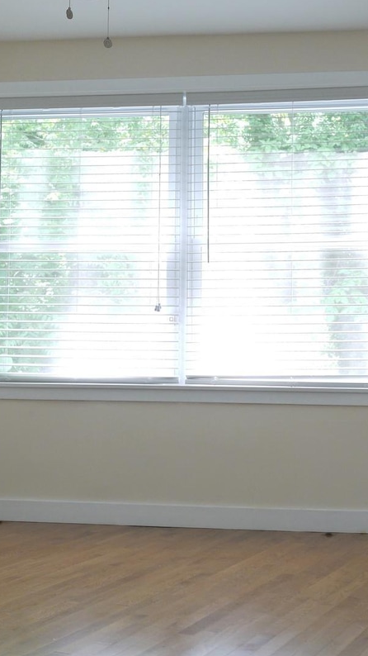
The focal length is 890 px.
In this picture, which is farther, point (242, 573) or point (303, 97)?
point (303, 97)

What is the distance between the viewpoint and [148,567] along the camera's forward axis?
417 cm

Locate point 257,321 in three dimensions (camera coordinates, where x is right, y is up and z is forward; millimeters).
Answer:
(415, 36, 5075)

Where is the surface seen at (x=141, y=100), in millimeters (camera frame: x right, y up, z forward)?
(-248, 1329, 5151)

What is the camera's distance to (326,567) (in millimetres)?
4201

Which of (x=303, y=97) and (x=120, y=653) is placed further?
(x=303, y=97)

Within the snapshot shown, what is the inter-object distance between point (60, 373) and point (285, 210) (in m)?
1.61

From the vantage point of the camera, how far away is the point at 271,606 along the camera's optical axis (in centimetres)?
356

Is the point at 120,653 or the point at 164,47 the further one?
the point at 164,47

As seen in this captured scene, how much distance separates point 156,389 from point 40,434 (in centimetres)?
73

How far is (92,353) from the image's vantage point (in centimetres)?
519

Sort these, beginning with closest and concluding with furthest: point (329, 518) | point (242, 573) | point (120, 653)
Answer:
point (120, 653), point (242, 573), point (329, 518)

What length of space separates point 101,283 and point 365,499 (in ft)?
6.30

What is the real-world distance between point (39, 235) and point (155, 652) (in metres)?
2.87

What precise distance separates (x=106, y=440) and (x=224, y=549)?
1008 millimetres

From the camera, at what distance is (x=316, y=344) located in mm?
5038

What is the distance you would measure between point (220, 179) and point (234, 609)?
2512 mm

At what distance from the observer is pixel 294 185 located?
507cm

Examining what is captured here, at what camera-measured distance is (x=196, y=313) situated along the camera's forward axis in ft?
16.9

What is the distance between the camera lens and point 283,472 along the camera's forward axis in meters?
5.01

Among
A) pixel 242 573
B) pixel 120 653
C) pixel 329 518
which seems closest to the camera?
pixel 120 653

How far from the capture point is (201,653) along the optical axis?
3.03m

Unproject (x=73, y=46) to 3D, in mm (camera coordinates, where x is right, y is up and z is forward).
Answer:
(-657, 1661, 5193)
